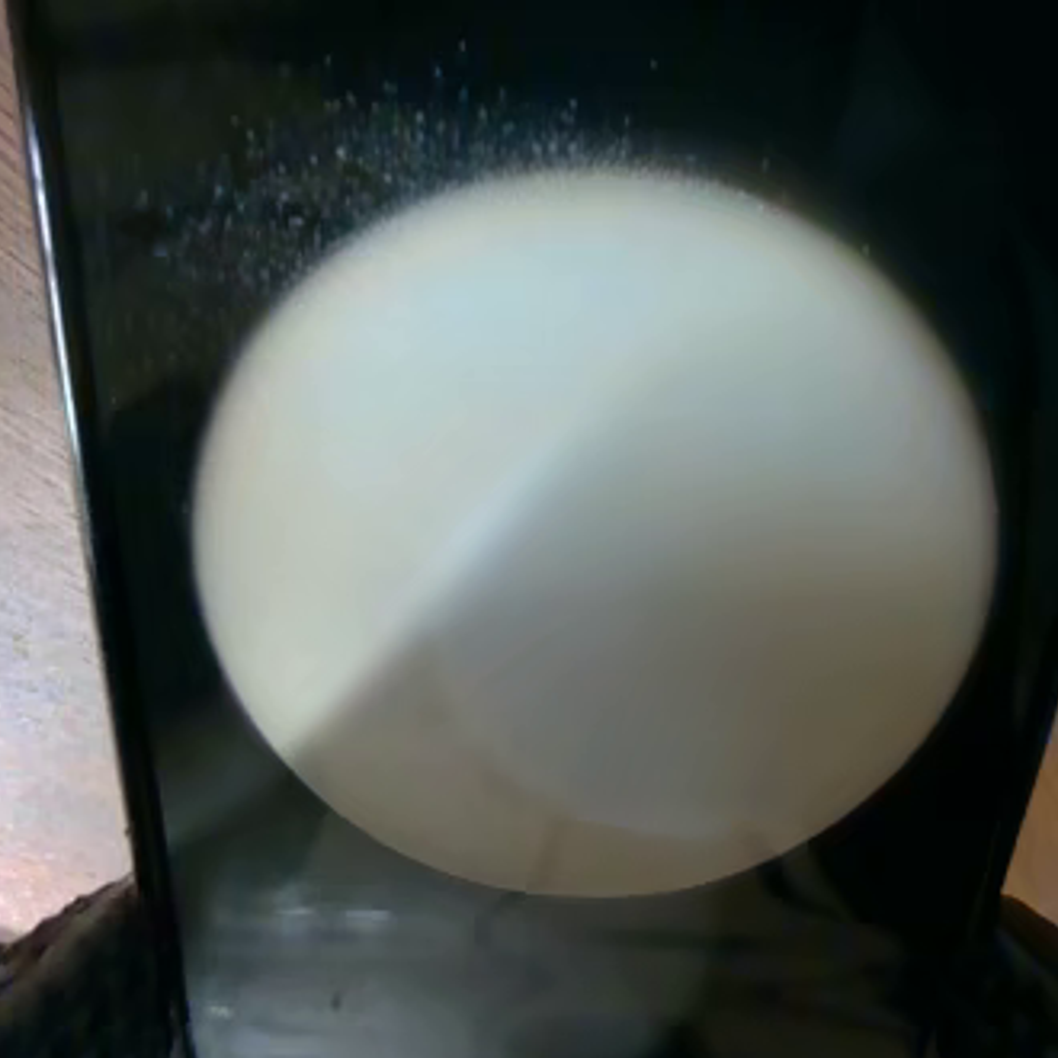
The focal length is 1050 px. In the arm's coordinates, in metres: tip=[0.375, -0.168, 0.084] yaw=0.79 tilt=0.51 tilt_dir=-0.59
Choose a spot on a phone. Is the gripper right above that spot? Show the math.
Phone: pixel (424, 1011)
Going straight down, the gripper lands at: (568, 947)
Error right in the picture ≈ -0.013 m
Error up in the picture ≈ 0.001 m
Picture right, in the arm's axes = (cos(yaw), sin(yaw)) = (cos(0.79), sin(0.79)) = (0.704, 0.710)
Picture up, in the arm's axes = (-sin(yaw), cos(yaw)) = (-0.710, 0.704)
Move = error right × picture right + error up × picture up = -0.013 × (0.704, 0.710) + 0.001 × (-0.710, 0.704) = (-0.010, -0.009) m
Goal = tip + move = (0.375, -0.168) + (-0.010, -0.009) = (0.365, -0.177) m
Length of the move = √((-0.010)² + (-0.009)²) = 0.013 m
Lined up (within 0.02 m)? 0.013 < 0.02, so yes
